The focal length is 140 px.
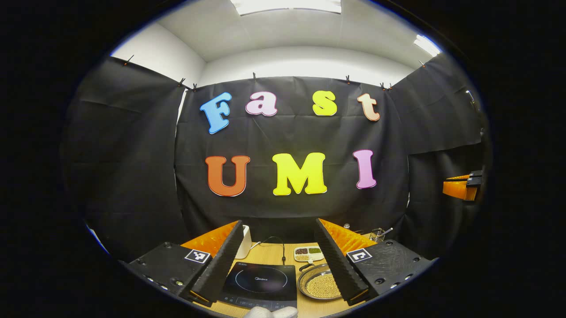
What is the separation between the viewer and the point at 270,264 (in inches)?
19.88

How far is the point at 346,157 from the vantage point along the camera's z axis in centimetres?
85.8

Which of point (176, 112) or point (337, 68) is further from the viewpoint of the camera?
point (337, 68)

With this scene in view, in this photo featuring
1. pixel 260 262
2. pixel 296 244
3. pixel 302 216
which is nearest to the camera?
pixel 260 262

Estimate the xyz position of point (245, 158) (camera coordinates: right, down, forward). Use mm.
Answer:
(-232, -20, 861)

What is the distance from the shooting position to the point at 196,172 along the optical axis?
0.828m

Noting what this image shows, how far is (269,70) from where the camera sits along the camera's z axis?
108.3cm

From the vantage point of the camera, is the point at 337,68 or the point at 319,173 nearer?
the point at 319,173

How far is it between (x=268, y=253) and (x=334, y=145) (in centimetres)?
84.8

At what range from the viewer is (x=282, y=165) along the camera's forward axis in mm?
858

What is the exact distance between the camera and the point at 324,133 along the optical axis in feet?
2.928

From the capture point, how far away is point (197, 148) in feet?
2.820

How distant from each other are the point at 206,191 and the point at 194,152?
1.028 ft

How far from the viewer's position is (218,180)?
0.832m

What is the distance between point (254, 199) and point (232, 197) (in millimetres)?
140

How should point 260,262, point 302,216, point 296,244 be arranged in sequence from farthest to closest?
1. point 302,216
2. point 296,244
3. point 260,262

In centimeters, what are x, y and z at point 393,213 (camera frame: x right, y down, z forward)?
(79.0, 42.2, 70.7)

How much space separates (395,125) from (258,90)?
112.9 centimetres

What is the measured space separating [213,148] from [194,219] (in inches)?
23.22

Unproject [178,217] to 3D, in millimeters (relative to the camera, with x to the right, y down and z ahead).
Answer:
(-714, 434, 711)

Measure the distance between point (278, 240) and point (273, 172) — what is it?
1.627 ft

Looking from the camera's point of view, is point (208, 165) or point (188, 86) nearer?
point (208, 165)

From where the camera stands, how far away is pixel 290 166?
0.858m
